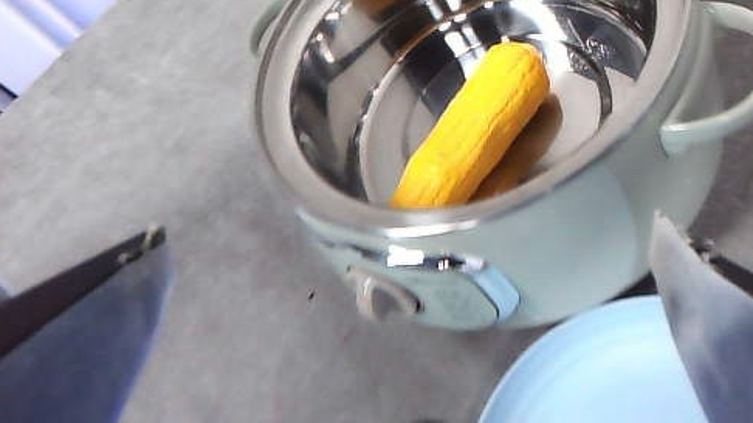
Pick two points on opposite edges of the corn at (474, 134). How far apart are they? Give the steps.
Real size ≈ 4.0 cm
Edges: (443, 113), (503, 155)
Size in pixels = sqrt((503 - 443)^2 + (155 - 113)^2) = 73 px
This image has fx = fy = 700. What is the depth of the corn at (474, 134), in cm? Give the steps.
Depth = focal length * real size / size in pixels = 700 * 4.0 / 73 = 38.4 cm
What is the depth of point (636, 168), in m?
0.30
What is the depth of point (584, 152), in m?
0.29
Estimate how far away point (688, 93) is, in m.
0.30
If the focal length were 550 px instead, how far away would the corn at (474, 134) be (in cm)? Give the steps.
Depth = focal length * real size / size in pixels = 550 * 4.0 / 73 = 30.1 cm
